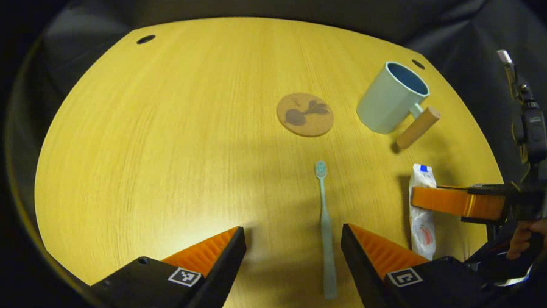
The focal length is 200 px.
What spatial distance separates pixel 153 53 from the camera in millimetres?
317

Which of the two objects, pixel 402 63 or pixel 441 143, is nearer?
pixel 441 143

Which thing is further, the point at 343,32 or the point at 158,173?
the point at 343,32

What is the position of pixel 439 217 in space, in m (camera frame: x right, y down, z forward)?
(0.240, 0.110, 0.195)

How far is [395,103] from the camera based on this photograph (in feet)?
0.674

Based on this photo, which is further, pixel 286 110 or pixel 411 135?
pixel 286 110

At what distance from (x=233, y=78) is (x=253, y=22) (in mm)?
300

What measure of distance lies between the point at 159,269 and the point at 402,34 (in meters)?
0.855

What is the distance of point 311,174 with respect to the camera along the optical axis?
225mm

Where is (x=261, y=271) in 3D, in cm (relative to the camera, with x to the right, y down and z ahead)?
(-1.6, 13.3, 16.4)

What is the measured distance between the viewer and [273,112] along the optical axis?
0.874 ft

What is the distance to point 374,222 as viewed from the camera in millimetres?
197

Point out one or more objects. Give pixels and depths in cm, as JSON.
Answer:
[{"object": "pale toothbrush", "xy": [324, 230], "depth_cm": 18.3}, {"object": "cup", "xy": [391, 97], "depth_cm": 20.3}, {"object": "yellow wooden table", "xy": [181, 132], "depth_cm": 23.4}]

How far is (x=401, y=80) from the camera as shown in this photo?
0.223m

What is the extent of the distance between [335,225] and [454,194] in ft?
0.432

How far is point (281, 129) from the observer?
0.253 m

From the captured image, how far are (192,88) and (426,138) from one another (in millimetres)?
422

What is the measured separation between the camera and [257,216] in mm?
194
